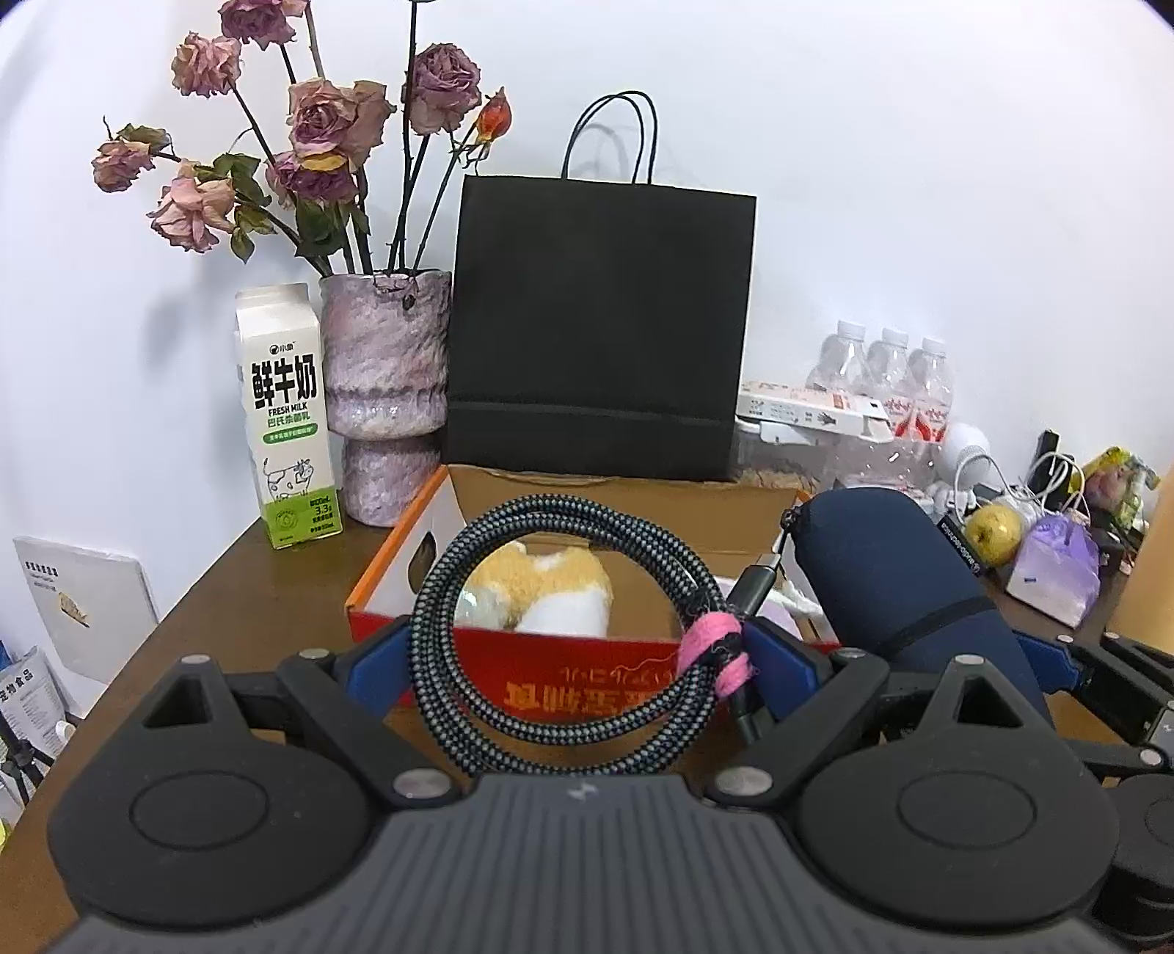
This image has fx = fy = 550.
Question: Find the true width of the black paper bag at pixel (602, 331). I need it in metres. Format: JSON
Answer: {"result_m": 0.251}

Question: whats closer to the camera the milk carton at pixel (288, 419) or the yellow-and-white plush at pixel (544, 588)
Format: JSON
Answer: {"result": "yellow-and-white plush"}

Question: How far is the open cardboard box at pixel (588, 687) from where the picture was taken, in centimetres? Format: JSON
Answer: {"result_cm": 28.2}

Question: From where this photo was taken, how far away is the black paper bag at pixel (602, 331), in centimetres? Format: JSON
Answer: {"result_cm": 44.9}

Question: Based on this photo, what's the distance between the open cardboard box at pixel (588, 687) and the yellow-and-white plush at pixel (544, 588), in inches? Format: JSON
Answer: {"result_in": 3.1}

